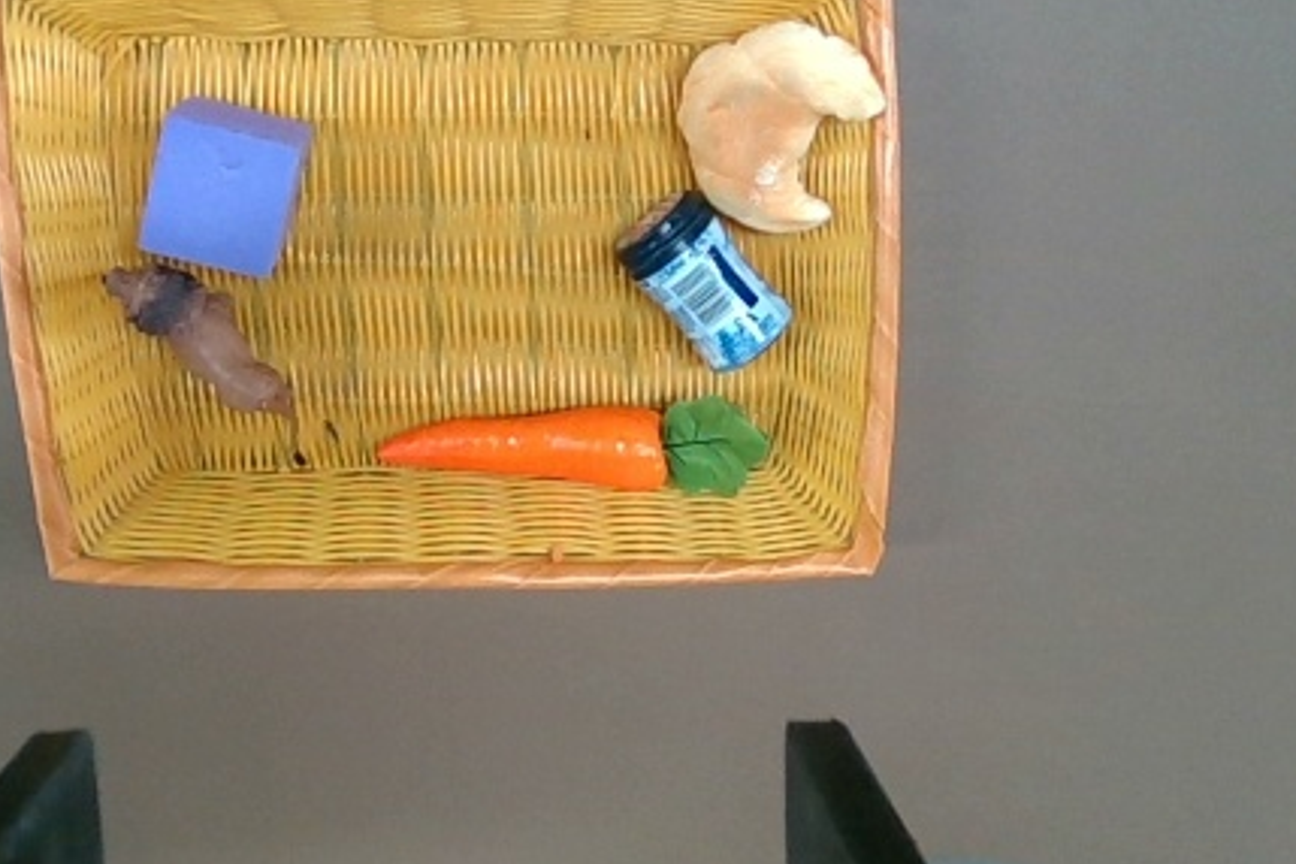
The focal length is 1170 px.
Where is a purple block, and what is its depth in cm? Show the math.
Position in the image: (225, 188)
Endpoints: (155, 171), (294, 201)
Size in pixels = √((294 - 155)² + (201 - 171)²) = 142 px
Real size ≈ 6.0 cm
Distance = focal length × real size / size in pixels = 1170 × 6.0 / 142 = 49.4 cm
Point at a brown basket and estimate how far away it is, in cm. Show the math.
Position in the image: (487, 92)
Endpoints: (1, 273), (898, 263)
Size in pixels = √((898 - 1)² + (273 - 263)²) = 897 px
Real size ≈ 39.1 cm
Distance = focal length × real size / size in pixels = 1170 × 39.1 / 897 = 51.0 cm
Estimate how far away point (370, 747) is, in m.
0.625
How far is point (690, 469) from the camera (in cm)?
56.2
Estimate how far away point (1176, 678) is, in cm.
62.5
